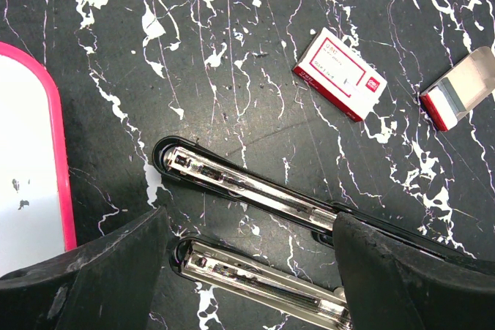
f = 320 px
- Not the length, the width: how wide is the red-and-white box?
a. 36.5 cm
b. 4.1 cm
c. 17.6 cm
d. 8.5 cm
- b
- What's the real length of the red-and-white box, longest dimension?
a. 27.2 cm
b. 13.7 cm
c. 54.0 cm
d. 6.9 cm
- d
